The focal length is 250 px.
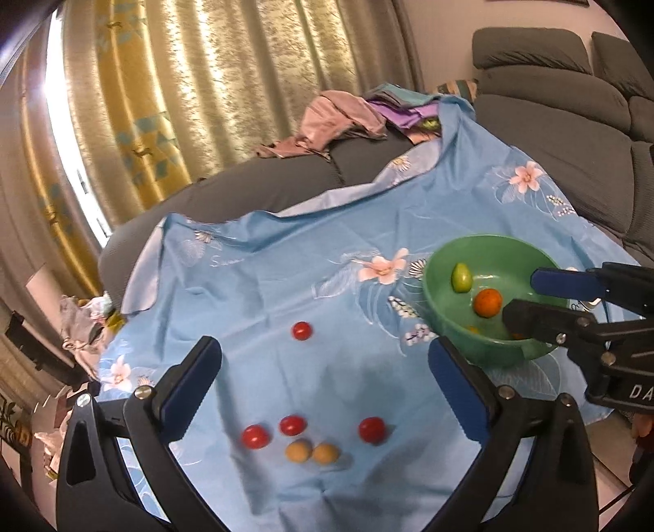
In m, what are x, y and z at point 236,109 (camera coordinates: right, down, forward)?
(-0.378, -0.652, 0.842)

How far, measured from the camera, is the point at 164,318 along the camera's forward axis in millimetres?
449

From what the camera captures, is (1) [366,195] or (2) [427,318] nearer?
(2) [427,318]

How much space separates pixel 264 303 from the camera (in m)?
0.420

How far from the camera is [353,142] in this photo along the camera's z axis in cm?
67.4

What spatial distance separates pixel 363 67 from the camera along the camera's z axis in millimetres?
993

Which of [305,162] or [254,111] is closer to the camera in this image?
[305,162]

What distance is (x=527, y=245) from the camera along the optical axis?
11.07 inches

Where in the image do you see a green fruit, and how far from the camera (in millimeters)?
(461,276), 331 millimeters

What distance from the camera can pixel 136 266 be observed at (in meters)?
0.502

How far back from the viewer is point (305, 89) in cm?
92.0

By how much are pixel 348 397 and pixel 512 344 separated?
0.637 ft

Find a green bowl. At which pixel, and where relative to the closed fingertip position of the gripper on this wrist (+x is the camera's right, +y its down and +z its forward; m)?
(444, 287), offset (0.171, -0.006, 0.211)

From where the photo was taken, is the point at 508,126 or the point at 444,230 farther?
the point at 508,126

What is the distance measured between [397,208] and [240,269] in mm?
406

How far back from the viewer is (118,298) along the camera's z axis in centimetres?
51.6

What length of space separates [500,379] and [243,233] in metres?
0.574

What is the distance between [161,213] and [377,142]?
2.138ft

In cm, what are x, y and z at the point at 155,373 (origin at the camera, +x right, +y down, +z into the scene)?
(-30.1, 18.4, 33.3)
